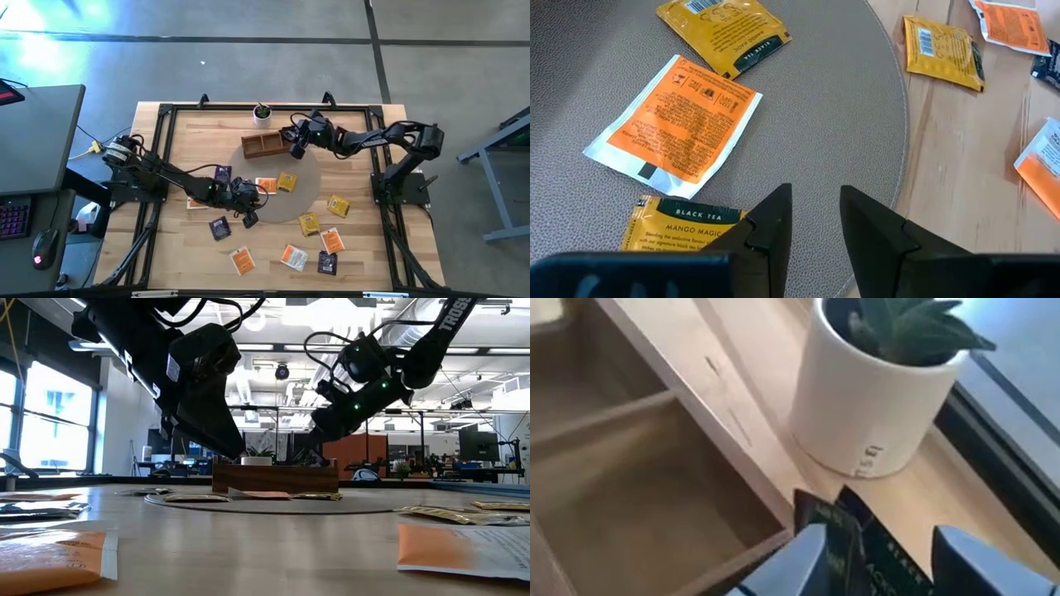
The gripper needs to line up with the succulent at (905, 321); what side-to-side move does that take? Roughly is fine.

Laterally, the succulent at (905, 321) lies away from the gripper tips by 2 cm to the right.

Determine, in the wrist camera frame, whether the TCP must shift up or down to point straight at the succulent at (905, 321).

Seen from the hand camera, aiming at the succulent at (905, 321) calls for a shift up.

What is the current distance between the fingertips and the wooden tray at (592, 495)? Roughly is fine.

The wooden tray at (592, 495) is located 14 cm from the end effector's fingertips.

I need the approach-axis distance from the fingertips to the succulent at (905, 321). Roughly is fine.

Only counting the approach direction, the succulent at (905, 321) is forward of the fingertip plane by 13 cm.

